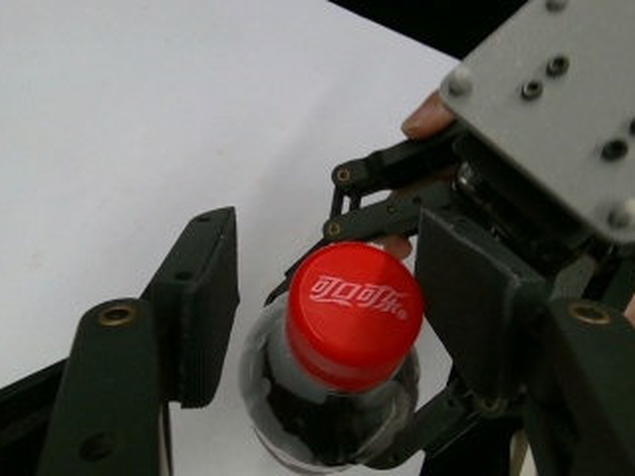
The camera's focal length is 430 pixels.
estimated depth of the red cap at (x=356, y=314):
9cm
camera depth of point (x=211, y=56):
39cm
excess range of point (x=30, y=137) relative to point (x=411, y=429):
16cm
